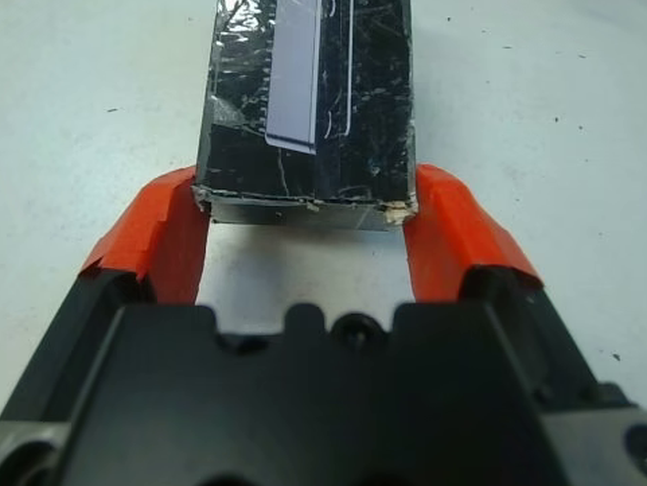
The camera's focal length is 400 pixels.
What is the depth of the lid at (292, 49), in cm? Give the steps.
True span: about 5.6 cm
Edge pixels: (211, 49), (410, 49)
Span in pixels = 410 - 211 = 199 px
Distance = focal length * true span / span in pixels = 400 * 5.6 / 199 = 11.3 cm
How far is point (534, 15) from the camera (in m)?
0.217
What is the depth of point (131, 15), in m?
0.192
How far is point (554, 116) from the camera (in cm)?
17.8
